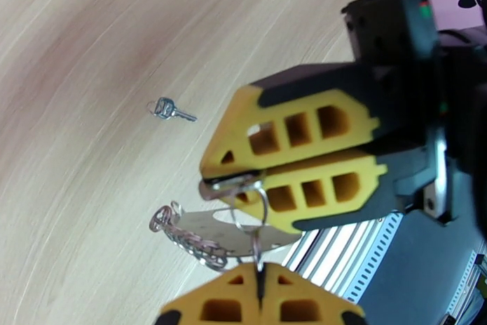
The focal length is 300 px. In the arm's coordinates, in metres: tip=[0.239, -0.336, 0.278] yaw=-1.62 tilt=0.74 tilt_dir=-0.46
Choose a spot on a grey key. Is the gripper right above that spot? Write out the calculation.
Grey key: pixel (165, 109)
Going straight down, the gripper lands at: (243, 258)
Error right in the image ≈ -0.026 m
Error up in the image ≈ 0.120 m
Image right, in the arm's axes = (cos(yaw), sin(yaw)) = (cos(-1.62), sin(-1.62)) = (-0.049, -0.999)
Image up, in the arm's axes = (-sin(yaw), cos(yaw)) = (0.999, -0.049)
Move = error right × image right + error up × image up = -0.026 × (-0.049, -0.999) + 0.120 × (0.999, -0.049) = (0.121, 0.020) m
Target = tip + move = (0.239, -0.336) + (0.121, 0.020) = (0.360, -0.316) m
Length of the move = √(0.121² + 0.020²) = 0.123 m
Lined up (within 0.02 m)? 0.123 ≥ 0.02, so no
